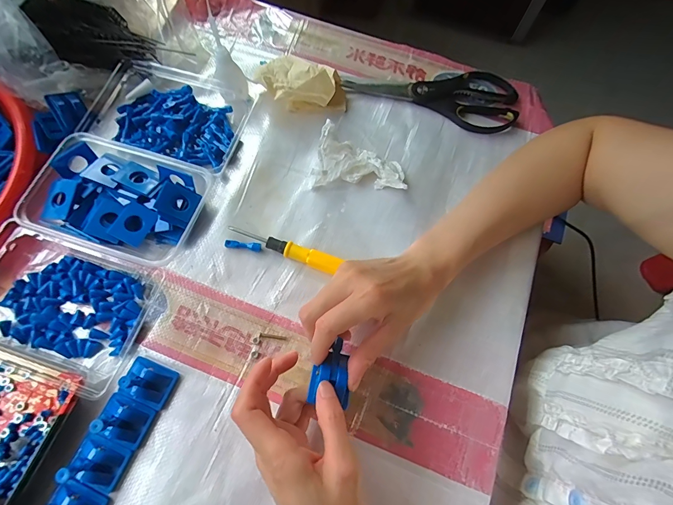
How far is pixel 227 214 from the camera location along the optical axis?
0.376m

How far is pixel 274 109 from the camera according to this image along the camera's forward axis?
1.385 feet

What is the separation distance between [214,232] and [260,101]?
0.612 feet

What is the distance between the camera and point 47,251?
35.5 centimetres

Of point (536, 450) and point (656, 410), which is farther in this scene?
point (536, 450)

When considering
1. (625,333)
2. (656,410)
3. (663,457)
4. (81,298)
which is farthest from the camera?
(81,298)

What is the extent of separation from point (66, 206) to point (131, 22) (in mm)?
272

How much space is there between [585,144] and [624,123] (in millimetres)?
36

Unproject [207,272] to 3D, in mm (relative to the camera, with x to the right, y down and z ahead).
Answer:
(-134, 21, 355)

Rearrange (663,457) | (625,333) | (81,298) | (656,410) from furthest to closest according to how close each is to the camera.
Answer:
(81,298) → (625,333) → (656,410) → (663,457)

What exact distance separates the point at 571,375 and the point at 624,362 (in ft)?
0.152

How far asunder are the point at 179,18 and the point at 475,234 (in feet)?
1.552

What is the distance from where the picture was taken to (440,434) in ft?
1.000

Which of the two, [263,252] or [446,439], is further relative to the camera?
[263,252]

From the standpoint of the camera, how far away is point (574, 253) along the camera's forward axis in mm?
1272

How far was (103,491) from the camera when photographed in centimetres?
28.3

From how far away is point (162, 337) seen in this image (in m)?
0.330

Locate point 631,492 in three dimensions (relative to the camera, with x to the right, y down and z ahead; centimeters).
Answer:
(19.3, 15.7, 22.3)

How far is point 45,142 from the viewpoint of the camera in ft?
1.226

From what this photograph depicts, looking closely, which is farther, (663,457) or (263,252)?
(263,252)

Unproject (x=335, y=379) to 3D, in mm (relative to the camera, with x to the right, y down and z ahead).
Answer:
(-1, 103, 278)

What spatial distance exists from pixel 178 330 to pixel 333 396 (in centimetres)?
17.2

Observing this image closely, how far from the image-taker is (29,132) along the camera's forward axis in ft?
1.214
